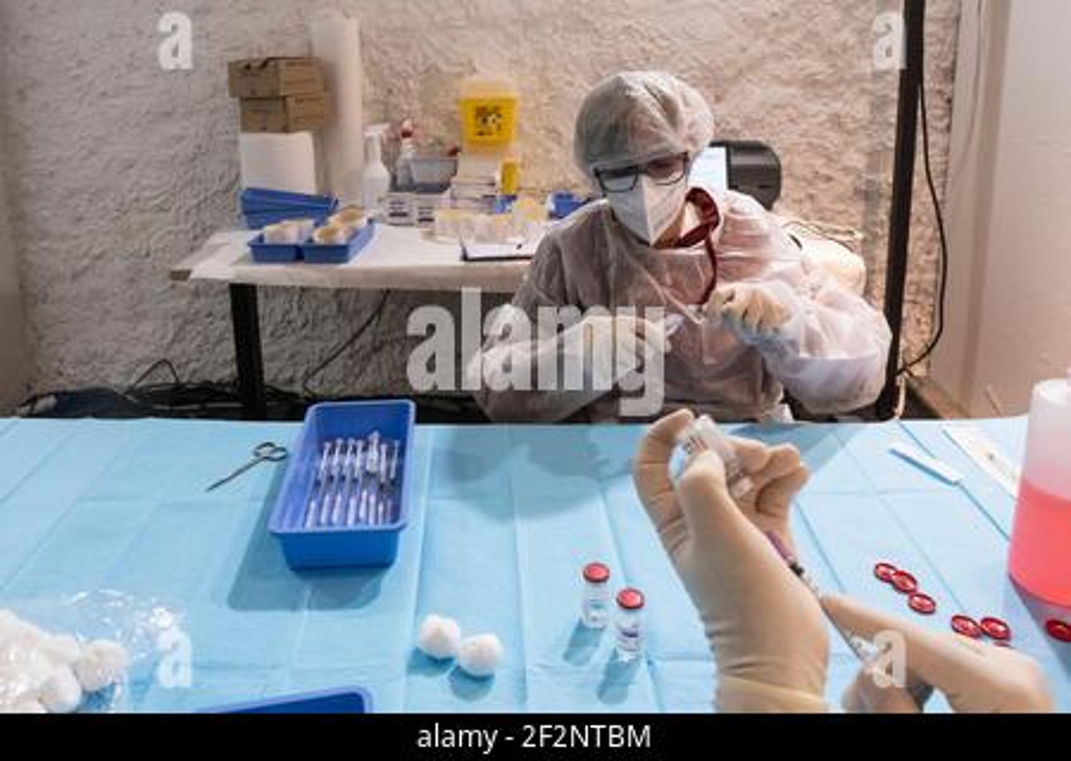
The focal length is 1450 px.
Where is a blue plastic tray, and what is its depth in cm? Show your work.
Location: (308, 705)
Opposite edges: (203, 712), (370, 700)
Size in the image = √((370 - 203)² + (712 - 700)²) = 167 px
True size ≈ 16.0 cm
Distance from the camera = focal length · true size / size in the image = 1450 · 16.0 / 167 = 138.9 cm
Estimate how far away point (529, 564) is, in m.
1.661
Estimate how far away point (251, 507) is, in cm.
177.4
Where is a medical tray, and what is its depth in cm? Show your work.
Location: (305, 486)
Opposite edges: (317, 567), (374, 403)
Size in the image = √((374 - 317)² + (567 - 403)²) = 174 px
True size ≈ 20.2 cm
Distance from the camera = focal length · true size / size in the image = 1450 · 20.2 / 174 = 168.3 cm
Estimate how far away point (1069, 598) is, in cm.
155.7
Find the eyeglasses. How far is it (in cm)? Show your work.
Location: (650, 170)
Opposite edges: (600, 181), (691, 162)
Size in the image = √((691 - 600)² + (181 - 162)²) = 93 px
True size ≈ 13.4 cm
Distance from the camera = focal length · true size / size in the image = 1450 · 13.4 / 93 = 208.9 cm
